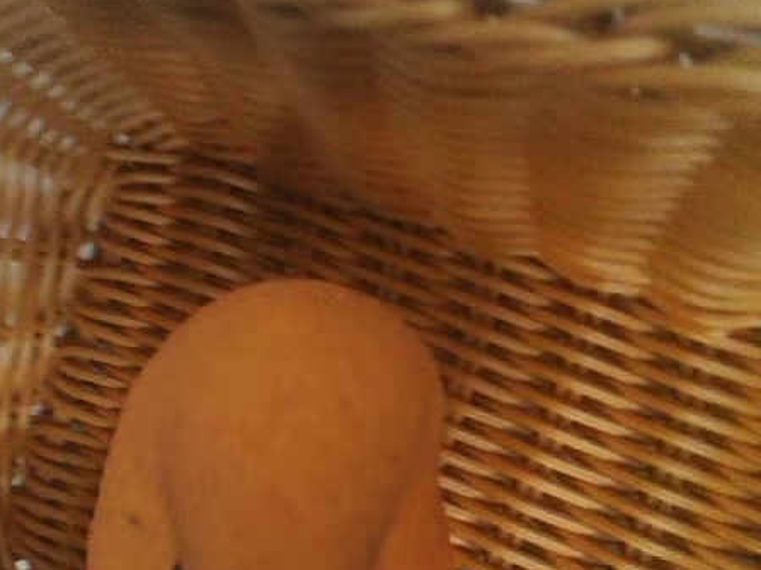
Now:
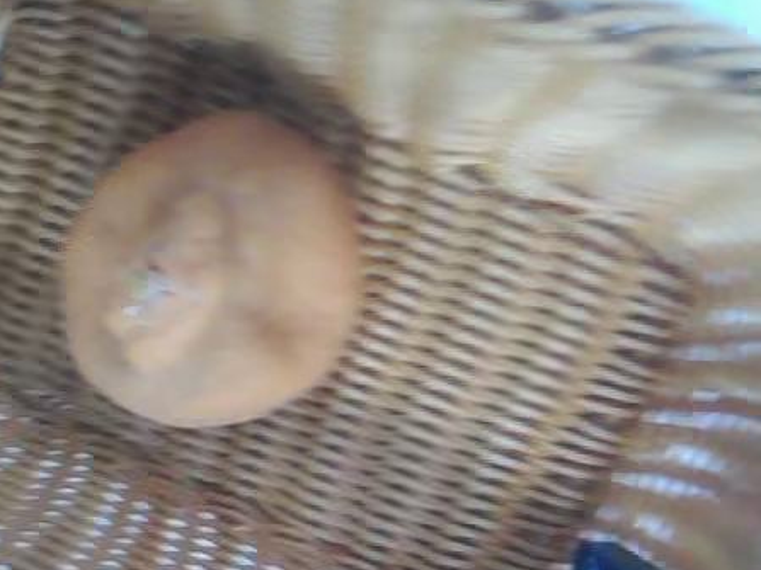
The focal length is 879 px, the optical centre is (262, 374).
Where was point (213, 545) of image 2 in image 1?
out of view
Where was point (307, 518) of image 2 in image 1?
out of view
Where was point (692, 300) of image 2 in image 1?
out of view
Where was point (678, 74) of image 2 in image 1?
out of view
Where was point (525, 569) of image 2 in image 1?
out of view
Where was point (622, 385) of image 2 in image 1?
out of view
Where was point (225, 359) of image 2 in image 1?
out of view
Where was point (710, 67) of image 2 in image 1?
out of view
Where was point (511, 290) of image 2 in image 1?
out of view
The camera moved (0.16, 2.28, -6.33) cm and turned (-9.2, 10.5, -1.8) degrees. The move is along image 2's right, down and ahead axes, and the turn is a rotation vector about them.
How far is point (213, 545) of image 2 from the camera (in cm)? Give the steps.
In image 1: out of view, so can't triangulate
Estimated depth ≈ 26.4 cm
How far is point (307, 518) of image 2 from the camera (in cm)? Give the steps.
In image 1: out of view, so can't triangulate
Estimated depth ≈ 27.3 cm
